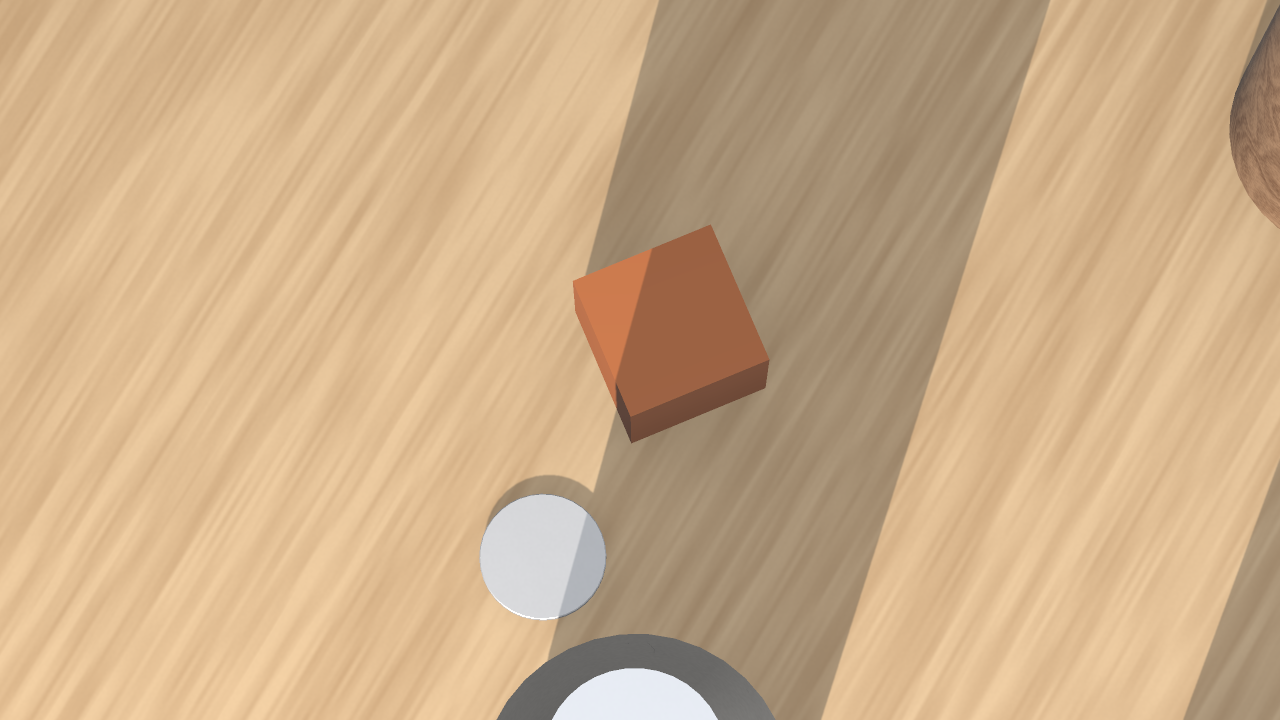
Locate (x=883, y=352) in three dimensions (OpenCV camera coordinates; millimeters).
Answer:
(50, -2, 867)

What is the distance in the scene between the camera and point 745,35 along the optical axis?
880mm

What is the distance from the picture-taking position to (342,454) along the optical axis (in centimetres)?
86.3

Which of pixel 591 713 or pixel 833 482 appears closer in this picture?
pixel 591 713

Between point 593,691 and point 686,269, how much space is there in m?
0.17

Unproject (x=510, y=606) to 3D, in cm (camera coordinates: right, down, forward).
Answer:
(-2.6, 4.9, 85.5)

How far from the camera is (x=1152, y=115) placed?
0.88m

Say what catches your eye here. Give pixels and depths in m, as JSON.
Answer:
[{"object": "coin", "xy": [542, 557], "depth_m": 0.856}]

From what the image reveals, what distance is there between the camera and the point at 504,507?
2.817 ft

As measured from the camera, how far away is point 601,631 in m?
0.86

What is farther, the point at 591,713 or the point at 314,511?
the point at 314,511

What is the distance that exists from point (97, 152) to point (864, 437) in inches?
6.61

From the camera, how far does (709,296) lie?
0.84 meters

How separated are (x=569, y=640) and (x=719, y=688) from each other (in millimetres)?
130

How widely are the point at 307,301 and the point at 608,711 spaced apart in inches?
7.89

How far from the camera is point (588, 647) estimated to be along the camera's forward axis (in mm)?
739

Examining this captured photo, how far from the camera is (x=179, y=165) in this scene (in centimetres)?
87.5
